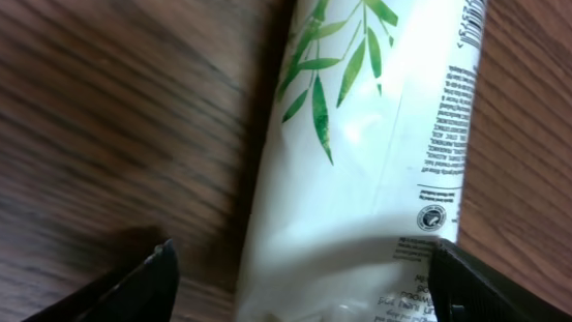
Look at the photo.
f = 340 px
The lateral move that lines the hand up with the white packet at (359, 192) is 0.6 in to the right.
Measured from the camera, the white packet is 3.4 in away.
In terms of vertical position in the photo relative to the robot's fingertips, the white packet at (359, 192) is further up.
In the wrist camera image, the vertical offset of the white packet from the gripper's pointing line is 0.9 in up.
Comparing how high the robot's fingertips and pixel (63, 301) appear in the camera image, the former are higher.
